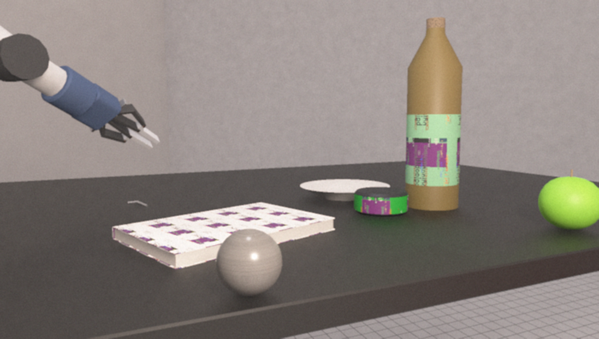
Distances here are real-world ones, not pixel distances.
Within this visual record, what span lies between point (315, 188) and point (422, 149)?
0.831ft

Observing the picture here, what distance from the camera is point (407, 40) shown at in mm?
3689

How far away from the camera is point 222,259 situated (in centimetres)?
37.4

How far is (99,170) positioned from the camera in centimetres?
359.1

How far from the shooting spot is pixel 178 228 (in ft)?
1.861

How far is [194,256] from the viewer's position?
479 mm

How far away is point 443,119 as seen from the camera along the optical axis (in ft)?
2.391

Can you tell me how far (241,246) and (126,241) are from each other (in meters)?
0.244

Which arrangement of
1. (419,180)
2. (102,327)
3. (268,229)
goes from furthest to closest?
(419,180) → (268,229) → (102,327)

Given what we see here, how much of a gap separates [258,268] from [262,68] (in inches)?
152.30

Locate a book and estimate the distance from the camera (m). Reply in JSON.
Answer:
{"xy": [212, 228], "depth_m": 0.566}

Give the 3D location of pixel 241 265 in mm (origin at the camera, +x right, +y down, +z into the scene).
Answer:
(-46, 76, 366)

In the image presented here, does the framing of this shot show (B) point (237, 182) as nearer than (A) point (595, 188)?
No

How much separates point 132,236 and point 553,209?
0.532m

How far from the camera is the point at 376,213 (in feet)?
2.291

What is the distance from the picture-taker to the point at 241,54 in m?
4.145

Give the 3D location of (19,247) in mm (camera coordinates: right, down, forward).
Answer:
(-333, 93, 546)

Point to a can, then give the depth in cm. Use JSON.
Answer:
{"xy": [381, 201], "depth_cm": 69.4}

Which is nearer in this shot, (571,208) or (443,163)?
(571,208)
